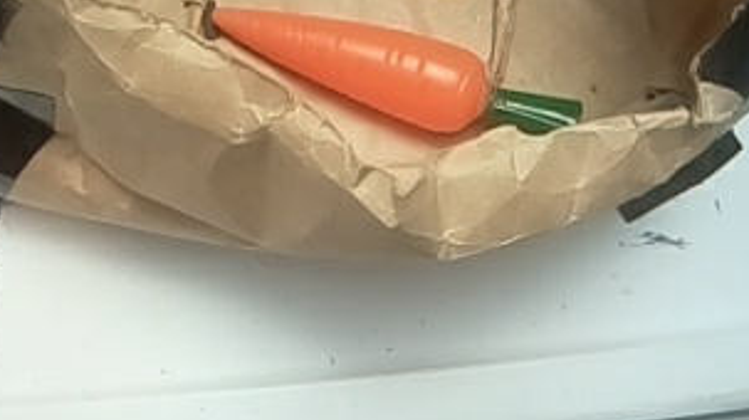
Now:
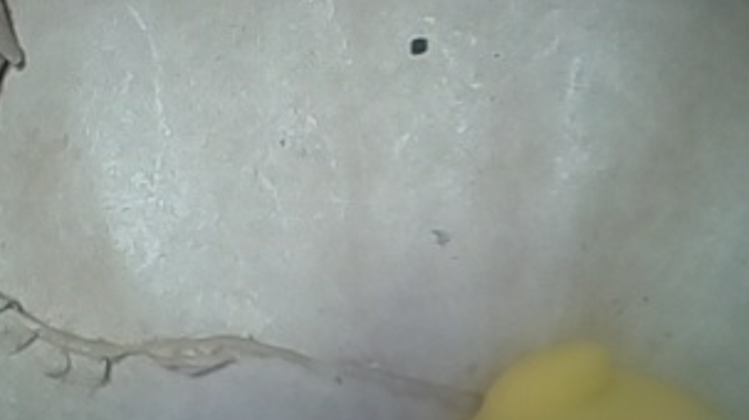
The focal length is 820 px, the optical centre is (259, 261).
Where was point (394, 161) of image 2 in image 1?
out of view
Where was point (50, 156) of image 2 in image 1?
out of view
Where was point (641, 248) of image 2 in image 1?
out of view
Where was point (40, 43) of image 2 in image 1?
out of view
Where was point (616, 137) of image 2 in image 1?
out of view
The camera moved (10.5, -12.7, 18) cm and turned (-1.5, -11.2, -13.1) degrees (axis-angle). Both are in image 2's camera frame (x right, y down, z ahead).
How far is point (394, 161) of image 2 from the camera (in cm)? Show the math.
In image 1: out of view, so can't triangulate
Estimated depth ≈ 9.3 cm
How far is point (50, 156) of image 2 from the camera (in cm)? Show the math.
In image 1: out of view, so can't triangulate
Estimated depth ≈ 10.2 cm
